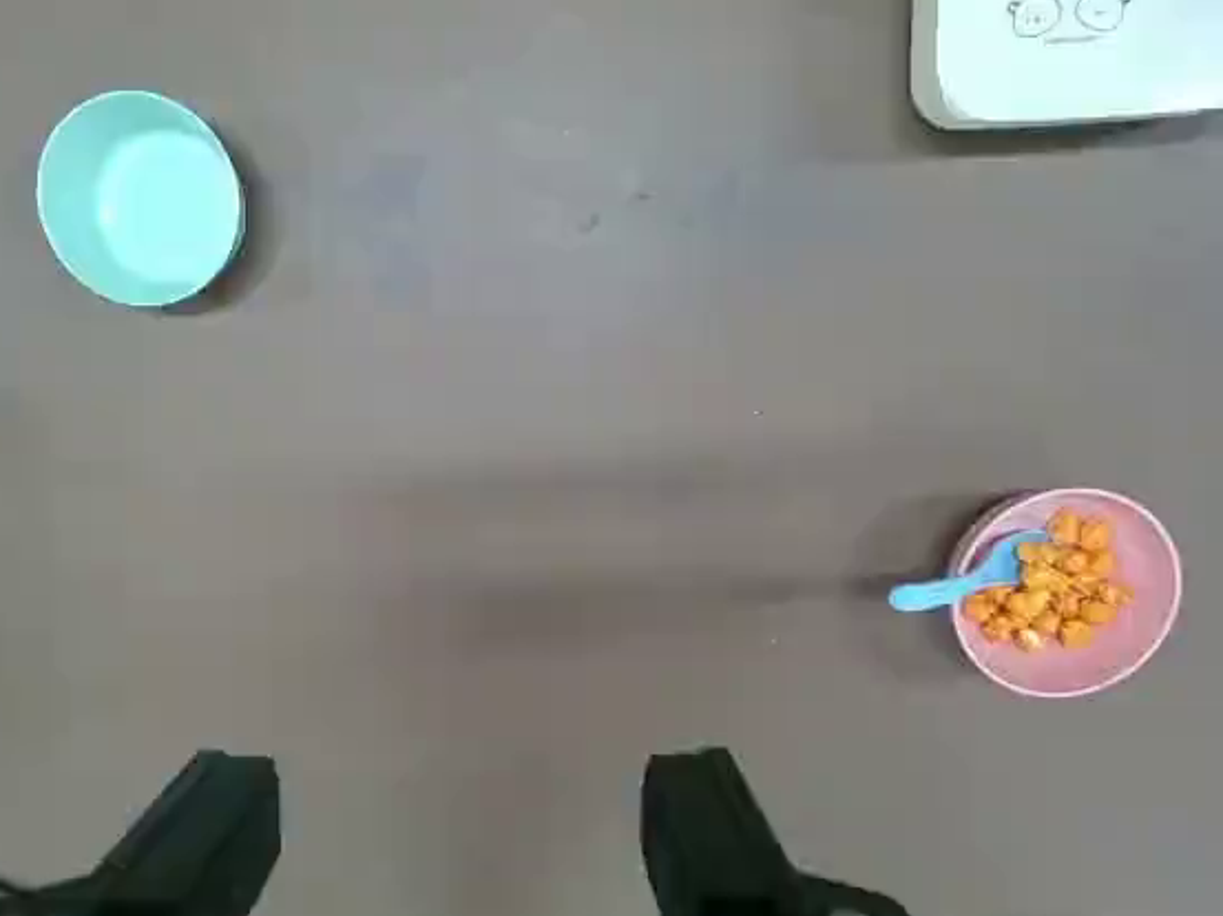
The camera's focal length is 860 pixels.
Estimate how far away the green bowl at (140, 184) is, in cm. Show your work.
Actual size ≈ 12.3 cm
Edge pixels: (140, 91), (140, 306)
Apparent size = 306 - 91 = 215 px
Distance = focal length * actual size / apparent size = 860 * 12.3 / 215 = 49.2 cm
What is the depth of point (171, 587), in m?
0.596
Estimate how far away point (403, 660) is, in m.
0.604
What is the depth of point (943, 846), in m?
0.626
